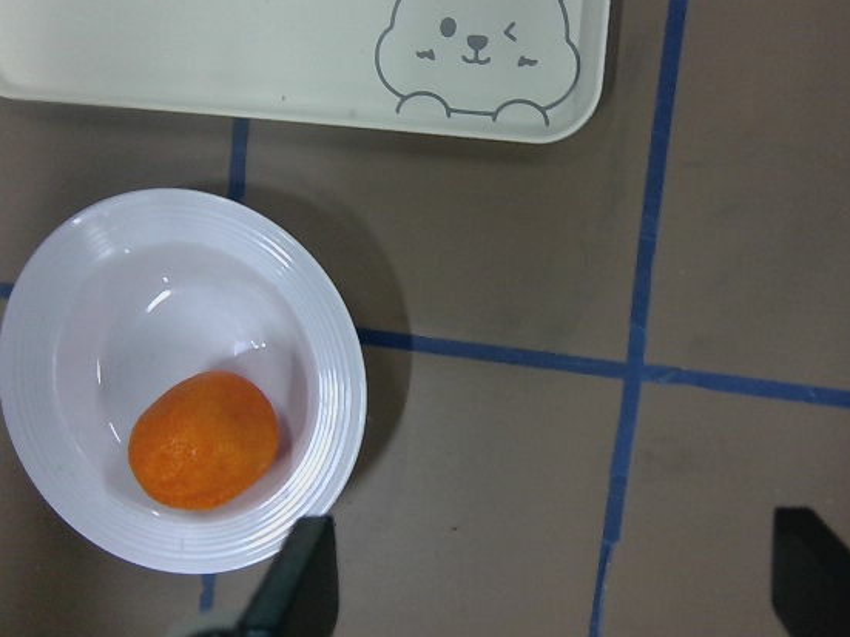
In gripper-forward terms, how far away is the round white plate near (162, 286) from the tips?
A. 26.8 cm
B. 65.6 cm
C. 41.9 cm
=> A.
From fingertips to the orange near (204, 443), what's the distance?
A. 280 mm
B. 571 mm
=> A.
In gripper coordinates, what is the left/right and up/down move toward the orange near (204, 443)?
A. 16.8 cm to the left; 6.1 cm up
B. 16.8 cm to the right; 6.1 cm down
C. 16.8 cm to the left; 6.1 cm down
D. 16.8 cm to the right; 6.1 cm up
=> C.
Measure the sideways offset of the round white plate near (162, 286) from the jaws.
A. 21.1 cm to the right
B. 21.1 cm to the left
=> B.
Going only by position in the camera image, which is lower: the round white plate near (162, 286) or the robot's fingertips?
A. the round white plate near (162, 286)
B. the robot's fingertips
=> B.
